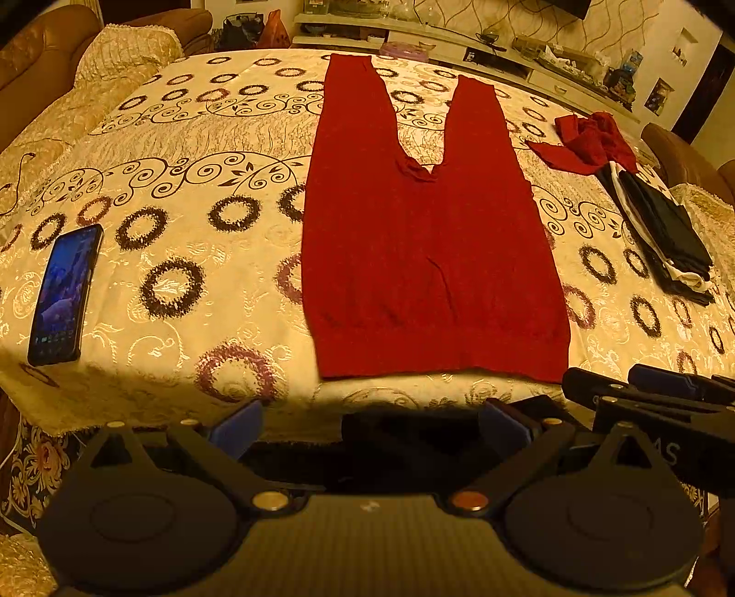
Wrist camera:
**What's the distance from my viewpoint to the spot at column 596, row 116 in inches?**
Approximately 22.5 in.

**distance the spot at column 641, row 250 and the spot at column 308, row 259
(Unit: inches)**
Approximately 21.4 in.

**What's the z-distance of the spot at column 308, row 259 from the camera in inches?**
Approximately 12.3 in.

**Let me know the depth of the spot at column 641, row 250. (Unit: inches)**
Approximately 17.4 in.

**Judging by depth only, is the spot at column 220, row 515 nearer to the viewer than the spot at column 577, row 283?**
Yes.

**What depth does the camera see the spot at column 497, row 271 at in inches?**
Approximately 13.3 in.

**What is the distance between the camera and the spot at column 282, row 261 in inches?**
Approximately 12.2 in.

